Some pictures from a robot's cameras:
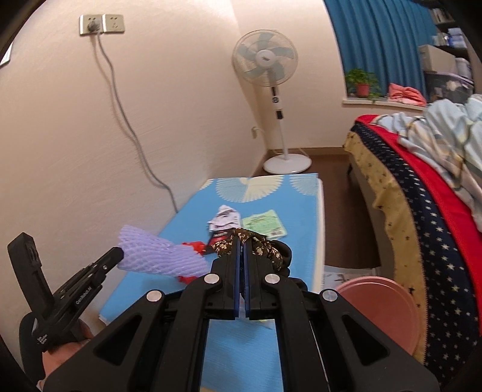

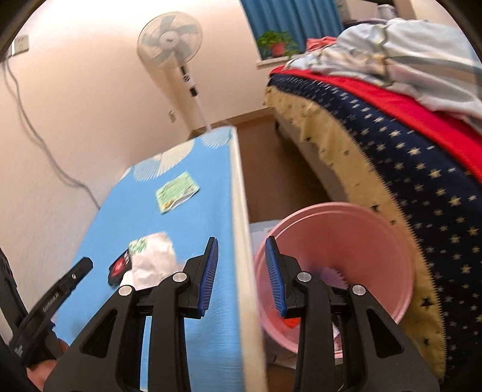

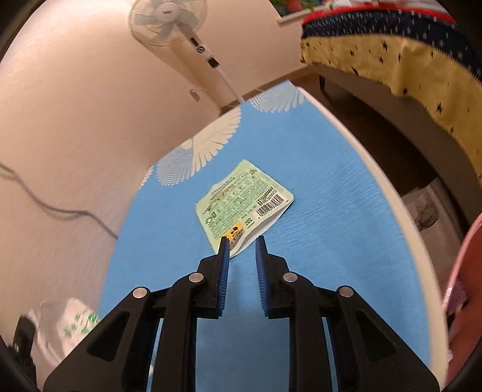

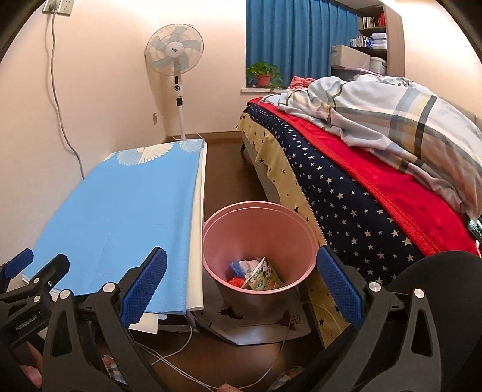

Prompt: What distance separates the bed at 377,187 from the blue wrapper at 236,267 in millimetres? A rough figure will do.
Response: 430 millimeters

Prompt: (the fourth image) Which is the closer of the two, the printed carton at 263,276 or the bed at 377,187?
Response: the bed

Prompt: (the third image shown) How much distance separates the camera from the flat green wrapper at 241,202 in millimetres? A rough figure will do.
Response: 210 millimeters

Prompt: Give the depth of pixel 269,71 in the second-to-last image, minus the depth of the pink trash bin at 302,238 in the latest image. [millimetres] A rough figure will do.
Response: 709 millimeters

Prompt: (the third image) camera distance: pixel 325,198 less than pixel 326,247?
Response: no

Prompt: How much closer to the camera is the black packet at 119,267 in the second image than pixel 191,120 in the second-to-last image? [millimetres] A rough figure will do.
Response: 595 millimeters

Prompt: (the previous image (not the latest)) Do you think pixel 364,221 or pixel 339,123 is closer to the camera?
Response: pixel 364,221

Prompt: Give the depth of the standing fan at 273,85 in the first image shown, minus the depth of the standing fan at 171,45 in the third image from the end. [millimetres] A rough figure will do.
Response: 333 millimeters

